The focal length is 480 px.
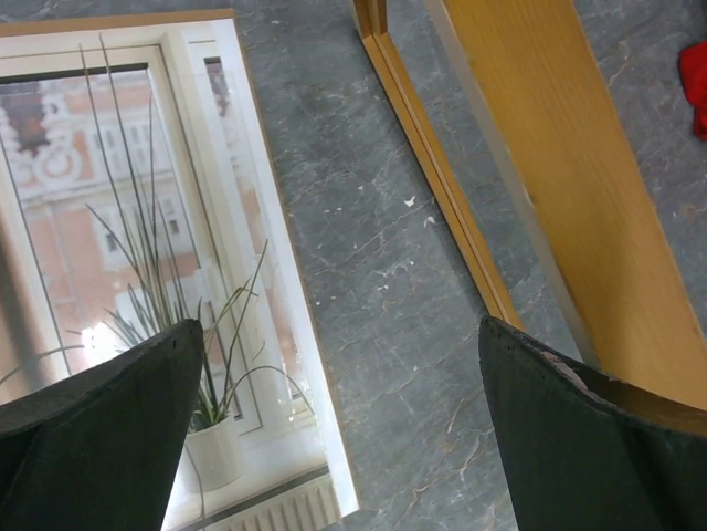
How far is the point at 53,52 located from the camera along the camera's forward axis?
1.017ft

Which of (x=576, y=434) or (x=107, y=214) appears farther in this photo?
(x=107, y=214)

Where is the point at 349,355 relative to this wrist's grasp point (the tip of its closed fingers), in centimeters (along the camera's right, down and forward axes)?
(0.1, 5.4, 23.7)

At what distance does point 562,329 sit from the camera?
1.533ft

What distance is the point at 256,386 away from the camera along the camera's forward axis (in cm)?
35.4

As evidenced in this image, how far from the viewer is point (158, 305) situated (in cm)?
33.1

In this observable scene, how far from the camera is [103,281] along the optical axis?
0.318 meters

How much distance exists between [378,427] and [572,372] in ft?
1.041

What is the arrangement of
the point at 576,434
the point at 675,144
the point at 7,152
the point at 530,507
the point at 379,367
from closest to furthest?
the point at 576,434
the point at 530,507
the point at 7,152
the point at 379,367
the point at 675,144

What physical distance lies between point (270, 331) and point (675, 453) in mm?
317

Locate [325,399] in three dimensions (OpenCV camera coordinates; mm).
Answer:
(-22, 105, 372)

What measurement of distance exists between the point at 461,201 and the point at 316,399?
0.684ft

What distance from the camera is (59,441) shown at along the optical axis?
72mm

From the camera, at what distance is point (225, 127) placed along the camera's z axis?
350mm

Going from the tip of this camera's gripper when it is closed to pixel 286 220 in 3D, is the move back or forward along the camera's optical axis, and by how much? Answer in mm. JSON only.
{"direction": "forward", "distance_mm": 219}

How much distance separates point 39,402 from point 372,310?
1.052 ft

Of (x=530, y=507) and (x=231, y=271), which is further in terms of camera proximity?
(x=231, y=271)

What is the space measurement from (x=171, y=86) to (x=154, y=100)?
16 mm

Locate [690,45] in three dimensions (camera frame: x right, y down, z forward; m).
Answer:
(0.387, -0.252, 0.551)

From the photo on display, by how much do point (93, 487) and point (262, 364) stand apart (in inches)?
10.94

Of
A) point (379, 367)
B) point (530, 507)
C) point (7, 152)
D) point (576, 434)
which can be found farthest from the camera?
point (379, 367)

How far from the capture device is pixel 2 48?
0.300 m

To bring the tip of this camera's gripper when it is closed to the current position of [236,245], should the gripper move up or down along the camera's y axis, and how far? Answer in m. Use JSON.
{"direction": "up", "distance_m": 0.034}

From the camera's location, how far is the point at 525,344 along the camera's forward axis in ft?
0.374

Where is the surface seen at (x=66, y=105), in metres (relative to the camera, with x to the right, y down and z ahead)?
(-0.191, -0.106, 0.312)

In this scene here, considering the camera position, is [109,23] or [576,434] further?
[109,23]

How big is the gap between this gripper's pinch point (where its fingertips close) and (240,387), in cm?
22.7
